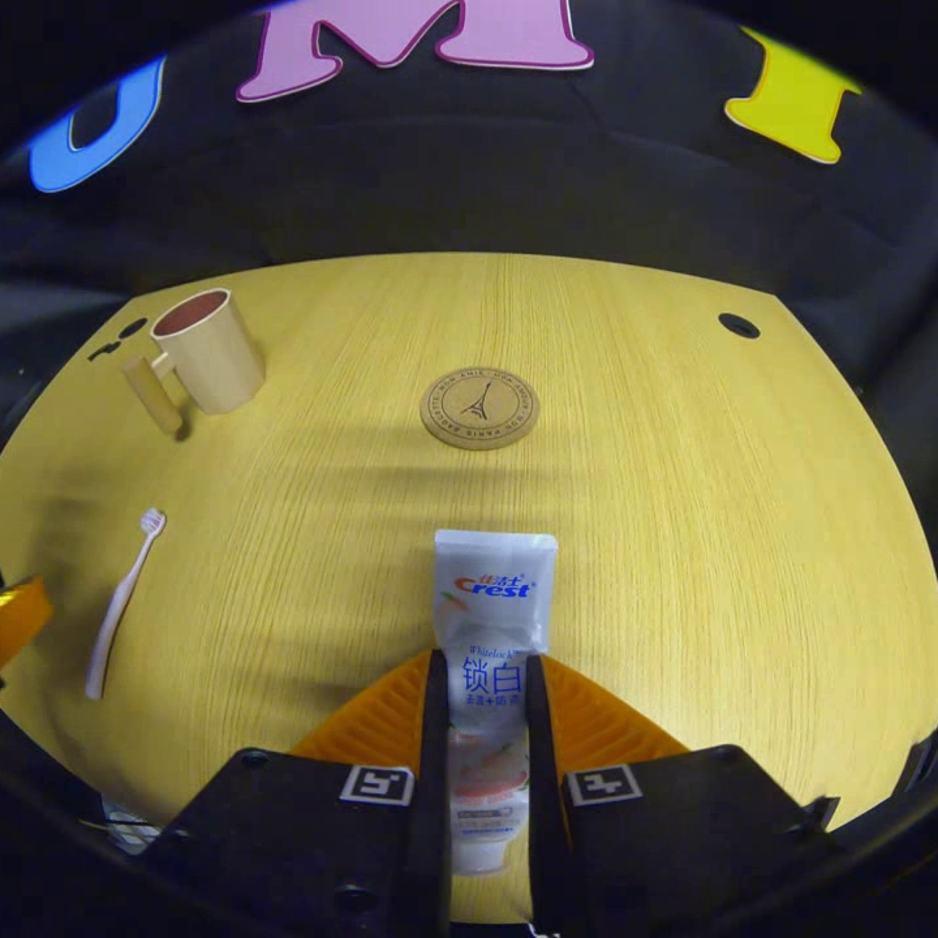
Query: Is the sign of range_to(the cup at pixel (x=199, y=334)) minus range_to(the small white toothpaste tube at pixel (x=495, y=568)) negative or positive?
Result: positive
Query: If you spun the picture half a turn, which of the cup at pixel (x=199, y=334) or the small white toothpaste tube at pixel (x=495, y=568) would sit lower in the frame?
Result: the cup
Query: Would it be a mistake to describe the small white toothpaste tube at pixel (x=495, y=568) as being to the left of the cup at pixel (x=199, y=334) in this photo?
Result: yes
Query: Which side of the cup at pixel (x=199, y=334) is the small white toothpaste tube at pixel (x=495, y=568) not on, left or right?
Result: left
